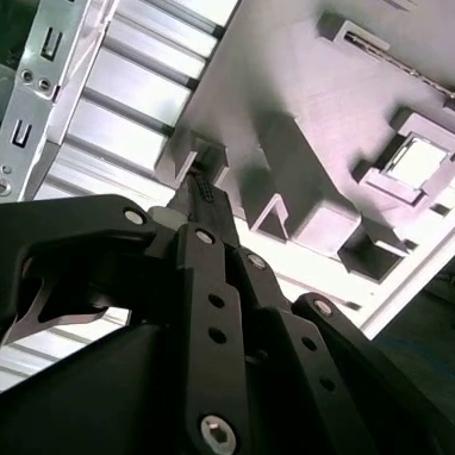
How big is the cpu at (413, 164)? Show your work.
Physical size ≈ 3.5 cm
Edges: (401, 182), (429, 142)
Size in the image = sqrt((429 - 401)^2 + (182 - 142)^2) = 49 px
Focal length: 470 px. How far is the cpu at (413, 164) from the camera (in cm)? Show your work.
Distance from the camera = focal length * physical size / size in the image = 470 * 3.5 / 49 = 33.6 cm
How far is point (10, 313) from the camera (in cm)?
7.5
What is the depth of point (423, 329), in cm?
160.6
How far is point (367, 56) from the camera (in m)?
0.33
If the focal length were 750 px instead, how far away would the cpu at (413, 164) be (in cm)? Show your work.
Distance from the camera = focal length * physical size / size in the image = 750 * 3.5 / 49 = 53.6 cm
